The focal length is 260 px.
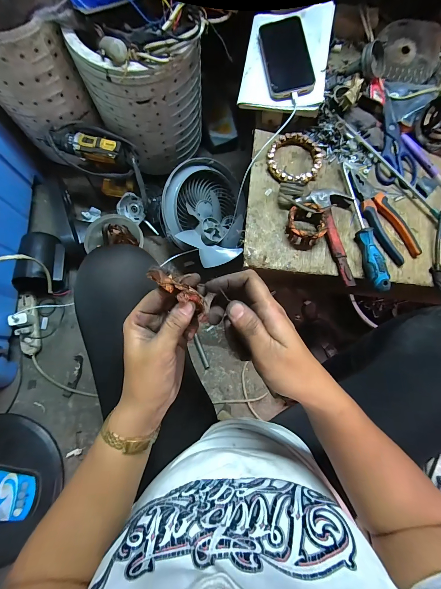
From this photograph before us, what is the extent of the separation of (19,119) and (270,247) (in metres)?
0.74

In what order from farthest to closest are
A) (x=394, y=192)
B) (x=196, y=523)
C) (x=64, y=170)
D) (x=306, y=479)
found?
(x=64, y=170)
(x=394, y=192)
(x=306, y=479)
(x=196, y=523)

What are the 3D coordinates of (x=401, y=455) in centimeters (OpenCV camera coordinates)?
(18.6, 16.5, 26.7)

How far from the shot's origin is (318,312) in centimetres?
76.6

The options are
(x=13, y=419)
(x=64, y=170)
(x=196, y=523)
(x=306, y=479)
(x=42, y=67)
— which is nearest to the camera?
(x=196, y=523)

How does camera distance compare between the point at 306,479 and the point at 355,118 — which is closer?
the point at 306,479

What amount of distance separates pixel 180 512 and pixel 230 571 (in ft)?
0.18

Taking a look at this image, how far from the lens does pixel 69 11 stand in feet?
1.62

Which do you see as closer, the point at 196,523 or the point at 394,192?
the point at 196,523

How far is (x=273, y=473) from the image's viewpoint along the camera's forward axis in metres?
0.30

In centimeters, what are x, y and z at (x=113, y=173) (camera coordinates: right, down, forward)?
(-28.8, -32.5, 70.0)

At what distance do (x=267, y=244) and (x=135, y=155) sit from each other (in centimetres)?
45.2

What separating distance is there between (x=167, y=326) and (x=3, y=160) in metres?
0.79

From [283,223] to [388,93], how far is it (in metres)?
0.35

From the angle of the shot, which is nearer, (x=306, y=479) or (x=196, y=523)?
(x=196, y=523)

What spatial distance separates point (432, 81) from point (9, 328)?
1.12m

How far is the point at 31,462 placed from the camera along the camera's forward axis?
2.153ft

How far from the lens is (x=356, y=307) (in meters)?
0.70

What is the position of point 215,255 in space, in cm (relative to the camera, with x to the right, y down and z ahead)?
(-1.4, -10.1, 68.2)

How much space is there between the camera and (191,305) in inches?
9.30

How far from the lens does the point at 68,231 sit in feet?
2.34

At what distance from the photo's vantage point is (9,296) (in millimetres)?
690

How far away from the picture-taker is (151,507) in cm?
22.7
